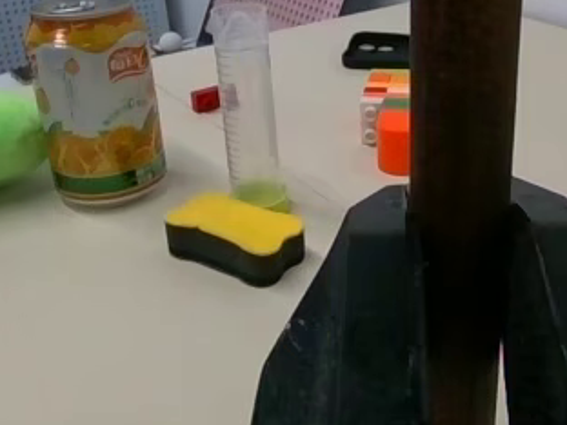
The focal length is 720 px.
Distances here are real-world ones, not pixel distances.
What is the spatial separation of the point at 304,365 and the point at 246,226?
0.30 m

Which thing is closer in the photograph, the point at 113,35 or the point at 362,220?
the point at 362,220

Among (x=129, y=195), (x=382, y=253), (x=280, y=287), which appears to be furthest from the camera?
(x=129, y=195)

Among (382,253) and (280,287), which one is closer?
(382,253)

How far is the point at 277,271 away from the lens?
0.36 metres

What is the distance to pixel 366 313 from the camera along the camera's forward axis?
0.07 m

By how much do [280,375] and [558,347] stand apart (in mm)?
26

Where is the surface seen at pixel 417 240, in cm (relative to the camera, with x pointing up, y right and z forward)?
(-0.3, 1.5, 7.9)

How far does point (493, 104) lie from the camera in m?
0.08

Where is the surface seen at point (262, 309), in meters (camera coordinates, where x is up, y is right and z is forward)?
(-0.045, -0.008, 0.347)

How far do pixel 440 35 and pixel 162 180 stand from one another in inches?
16.07

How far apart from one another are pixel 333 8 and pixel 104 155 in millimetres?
574

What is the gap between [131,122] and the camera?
0.42 meters

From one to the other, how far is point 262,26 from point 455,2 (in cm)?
31.3

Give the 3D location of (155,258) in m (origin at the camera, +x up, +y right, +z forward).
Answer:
(-0.023, -0.066, 0.392)

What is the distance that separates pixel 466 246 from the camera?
0.08 metres

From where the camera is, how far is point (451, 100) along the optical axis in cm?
7.7

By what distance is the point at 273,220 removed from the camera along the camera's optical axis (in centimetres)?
37.4

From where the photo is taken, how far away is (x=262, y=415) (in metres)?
0.07

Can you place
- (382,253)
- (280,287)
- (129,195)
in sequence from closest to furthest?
(382,253) → (280,287) → (129,195)

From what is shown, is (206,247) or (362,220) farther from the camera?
(206,247)

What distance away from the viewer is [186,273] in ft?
1.24

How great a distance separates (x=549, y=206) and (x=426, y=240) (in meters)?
0.01
